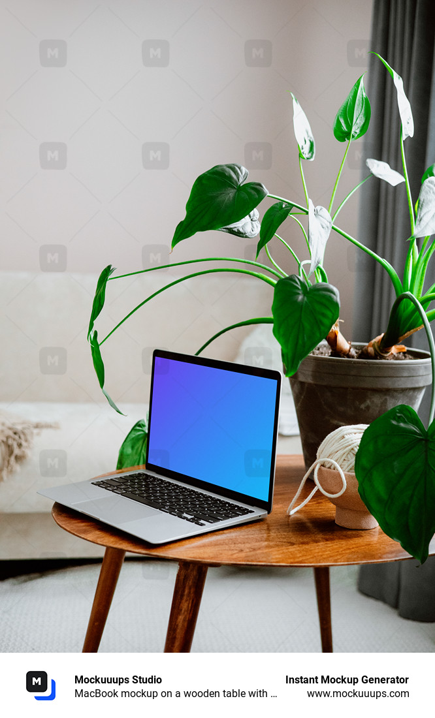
Q1. Camera distance of the laptop located at (193, 453)?
A1. around 5.3 ft

Q2. distance from camera to the laptop keyboard located at (172, 497)?
A2. around 5.1 ft

Q3. How much distance separates the camera from the plant pot located at (353, 393)?
A3. around 5.3 ft

Q4. How far is the white macrame cord located at (334, 457) from me, looking through this camera?
A4. around 4.9 ft

Q5. I want to know how far the point at (348, 517) is from the camera.
A5. around 4.9 ft

Q6. Determine whether the point at (156, 537) or the point at (307, 401) is closer to the camera.
A6. the point at (156, 537)

